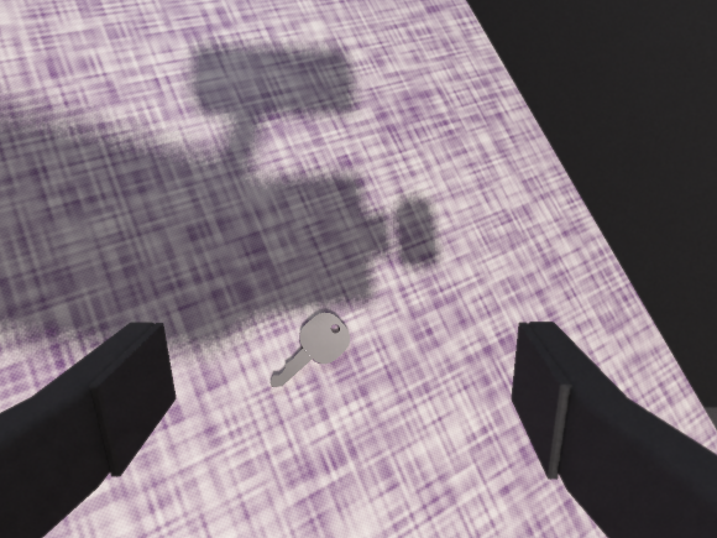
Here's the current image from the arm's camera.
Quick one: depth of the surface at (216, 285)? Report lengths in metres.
About 0.19 metres
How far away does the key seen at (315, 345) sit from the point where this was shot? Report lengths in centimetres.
About 19 centimetres
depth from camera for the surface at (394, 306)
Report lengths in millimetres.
About 206 millimetres
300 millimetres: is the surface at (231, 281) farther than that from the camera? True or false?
False
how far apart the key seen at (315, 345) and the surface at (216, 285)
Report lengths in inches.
About 2 inches
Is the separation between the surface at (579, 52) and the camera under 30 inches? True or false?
True
